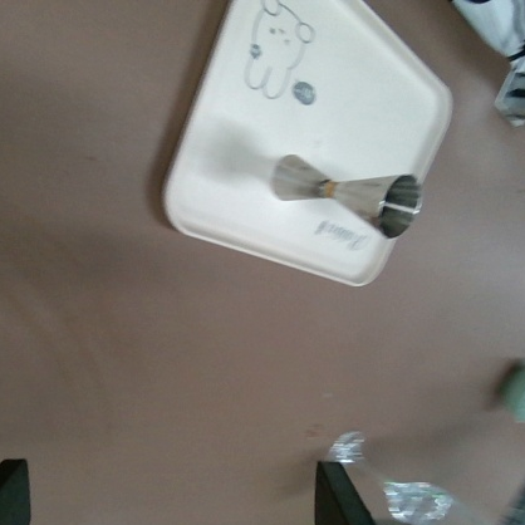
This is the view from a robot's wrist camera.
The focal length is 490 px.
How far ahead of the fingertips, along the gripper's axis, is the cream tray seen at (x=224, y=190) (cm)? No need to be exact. About 25cm
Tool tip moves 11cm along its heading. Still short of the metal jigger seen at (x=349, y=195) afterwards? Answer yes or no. Yes
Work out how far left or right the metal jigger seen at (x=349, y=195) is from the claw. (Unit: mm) 121mm to the right
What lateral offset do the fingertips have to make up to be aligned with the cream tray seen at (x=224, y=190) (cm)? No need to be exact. 3cm to the right
